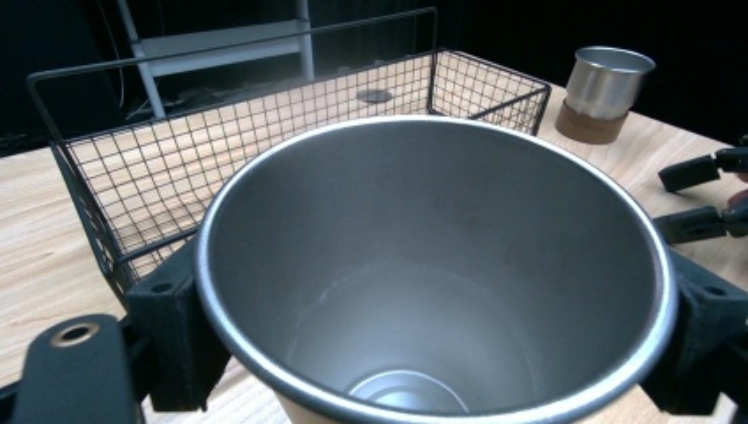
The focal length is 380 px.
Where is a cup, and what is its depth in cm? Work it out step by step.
Location: (609, 87)
Opposite edges: (591, 142), (617, 50)
Size in the image = √((617 − 591)² + (142 − 50)²) = 96 px
Real size ≈ 10.6 cm
Distance = focal length × real size / size in the image = 380 × 10.6 / 96 = 42.0 cm
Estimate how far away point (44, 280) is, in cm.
25.8
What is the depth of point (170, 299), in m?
0.062
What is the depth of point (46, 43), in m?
1.240
